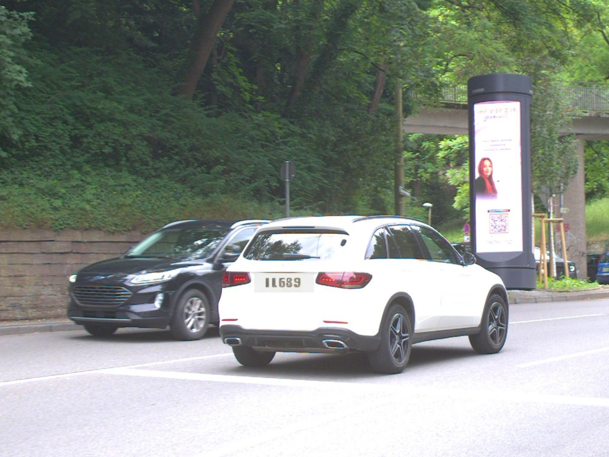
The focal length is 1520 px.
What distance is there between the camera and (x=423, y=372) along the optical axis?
15991mm

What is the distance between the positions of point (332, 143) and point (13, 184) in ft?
43.9

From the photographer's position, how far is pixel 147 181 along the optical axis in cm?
2882

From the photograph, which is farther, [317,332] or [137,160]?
[137,160]

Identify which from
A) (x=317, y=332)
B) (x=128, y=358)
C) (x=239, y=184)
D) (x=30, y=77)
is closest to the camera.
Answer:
(x=317, y=332)

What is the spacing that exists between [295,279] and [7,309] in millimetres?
11217

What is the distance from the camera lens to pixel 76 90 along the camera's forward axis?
28.8 m

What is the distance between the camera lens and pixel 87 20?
28.7 meters

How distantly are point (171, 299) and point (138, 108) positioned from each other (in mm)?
9383

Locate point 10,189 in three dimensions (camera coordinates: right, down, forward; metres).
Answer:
(-5.04, -0.67, 26.11)

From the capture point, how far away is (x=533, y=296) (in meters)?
31.7

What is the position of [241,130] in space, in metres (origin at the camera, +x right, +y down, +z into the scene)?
(-1.33, -2.03, 31.97)

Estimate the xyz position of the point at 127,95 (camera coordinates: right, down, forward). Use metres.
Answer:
(-3.37, -2.50, 28.95)

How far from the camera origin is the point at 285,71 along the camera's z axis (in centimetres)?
3609

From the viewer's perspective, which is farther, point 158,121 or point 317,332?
point 158,121

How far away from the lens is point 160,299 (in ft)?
66.7

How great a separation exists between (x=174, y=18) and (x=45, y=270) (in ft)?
38.5

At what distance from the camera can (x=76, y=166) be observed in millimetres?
27871

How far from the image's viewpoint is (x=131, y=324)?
20.5 metres

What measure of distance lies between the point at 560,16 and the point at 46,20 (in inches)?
498

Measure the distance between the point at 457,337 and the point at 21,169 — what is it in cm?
1205

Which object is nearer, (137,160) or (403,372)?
(403,372)

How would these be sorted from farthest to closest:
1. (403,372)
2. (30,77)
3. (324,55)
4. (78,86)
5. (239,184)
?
1. (324,55)
2. (239,184)
3. (78,86)
4. (30,77)
5. (403,372)
